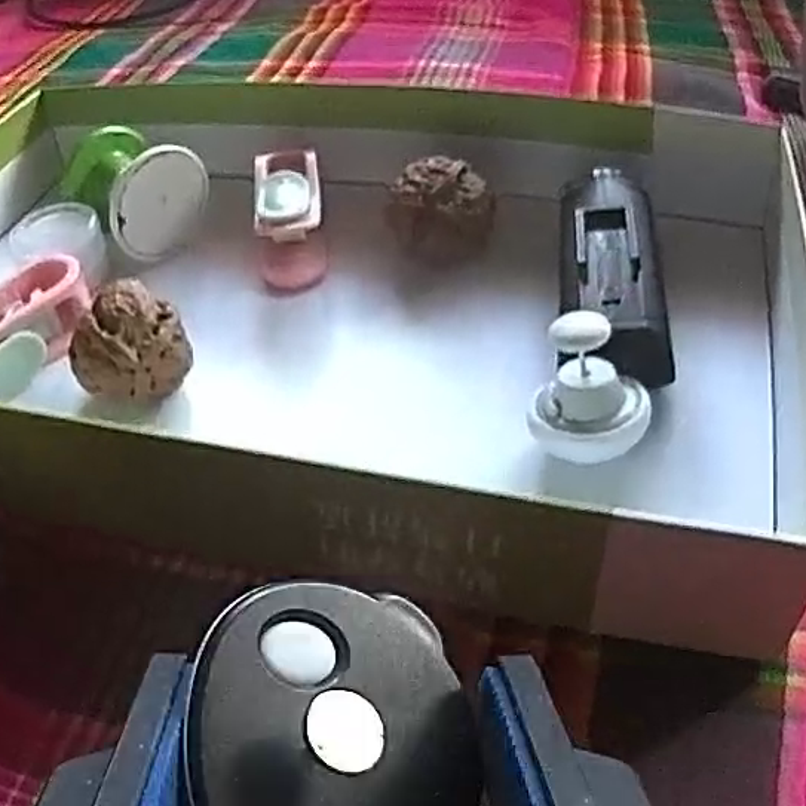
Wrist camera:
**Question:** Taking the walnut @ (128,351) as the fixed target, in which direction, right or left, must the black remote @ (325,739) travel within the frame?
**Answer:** left

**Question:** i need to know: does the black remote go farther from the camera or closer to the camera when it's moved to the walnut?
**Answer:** farther

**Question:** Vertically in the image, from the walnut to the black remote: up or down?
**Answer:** down

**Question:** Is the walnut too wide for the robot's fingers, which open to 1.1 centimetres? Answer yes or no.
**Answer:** yes

